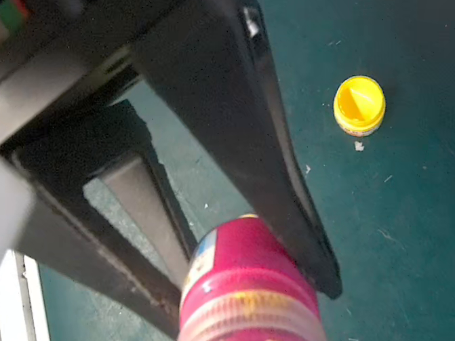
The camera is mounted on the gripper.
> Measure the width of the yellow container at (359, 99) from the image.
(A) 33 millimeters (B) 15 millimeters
(A)
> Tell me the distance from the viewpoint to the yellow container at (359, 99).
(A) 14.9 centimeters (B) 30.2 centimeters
(B)
